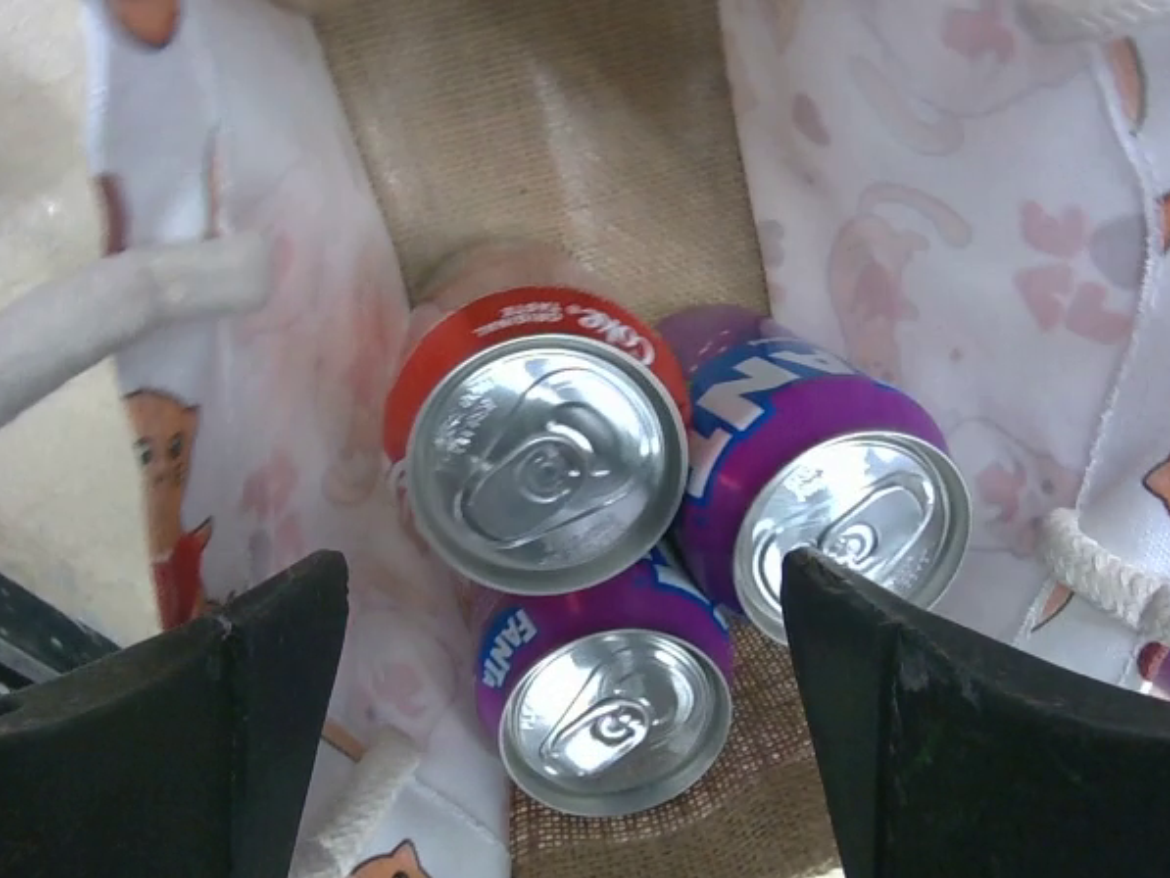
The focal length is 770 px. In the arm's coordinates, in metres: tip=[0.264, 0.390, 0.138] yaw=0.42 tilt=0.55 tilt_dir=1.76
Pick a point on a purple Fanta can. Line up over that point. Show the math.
Purple Fanta can: pixel (606, 716)
Where the gripper would land: (561, 554)
Offset right in the image ≈ 0.009 m
Offset up in the image ≈ -0.041 m
Image right, in the arm's axes = (cos(yaw), sin(yaw)) = (cos(0.42), sin(0.42)) = (0.913, 0.408)
Image up, in the arm's axes = (-sin(yaw), cos(yaw)) = (-0.408, 0.913)
Move = offset right * image right + offset up * image up = 0.009 * (0.913, 0.408) + (-0.041) * (-0.408, 0.913) = (0.025, -0.034) m
New position = tip + move = (0.264, 0.390) + (0.025, -0.034) = (0.289, 0.356) m
Length of the move = sqrt(0.025^2 + (-0.034)^2) = 0.042 m
Already lined up (within 0.02 m)? 0.042 >= 0.02, so no
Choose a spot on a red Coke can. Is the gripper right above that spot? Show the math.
Red Coke can: pixel (541, 459)
Where the gripper would land: (561, 554)
Offset right in the image ≈ -0.004 m
Offset up in the image ≈ 0.020 m
Image right, in the arm's axes = (cos(yaw), sin(yaw)) = (cos(0.42), sin(0.42)) = (0.913, 0.408)
Image up, in the arm's axes = (-sin(yaw), cos(yaw)) = (-0.408, 0.913)
Move = offset right * image right + offset up * image up = -0.004 * (0.913, 0.408) + 0.020 * (-0.408, 0.913) = (-0.012, 0.017) m
New position = tip + move = (0.264, 0.390) + (-0.012, 0.017) = (0.252, 0.407) m
Length of the move = sqrt((-0.012)^2 + 0.017^2) = 0.021 m
Lined up (within 0.02 m)? 0.021 >= 0.02, so no
